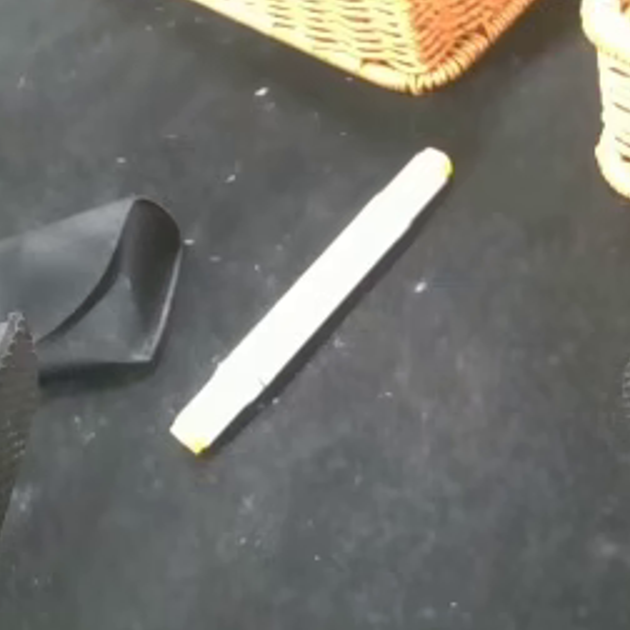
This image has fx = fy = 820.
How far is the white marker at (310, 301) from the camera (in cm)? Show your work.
Real size: about 15.3 cm
Edge pixels: (182, 443), (443, 156)
Apparent size = sqrt((443 - 182)^2 + (443 - 156)^2) = 388 px
Distance from the camera = focal length * real size / apparent size = 820 * 15.3 / 388 = 32.3 cm
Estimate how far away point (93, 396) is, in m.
0.350
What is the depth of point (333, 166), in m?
0.358
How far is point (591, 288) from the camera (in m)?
0.278
